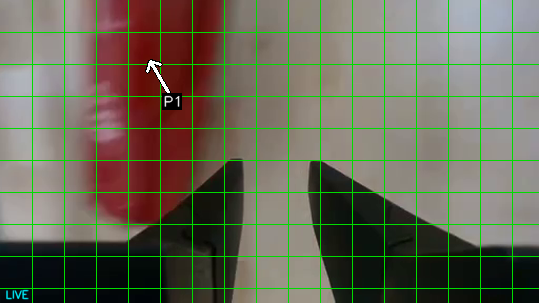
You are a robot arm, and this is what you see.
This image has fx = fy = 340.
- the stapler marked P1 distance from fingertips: 6.6 centimetres
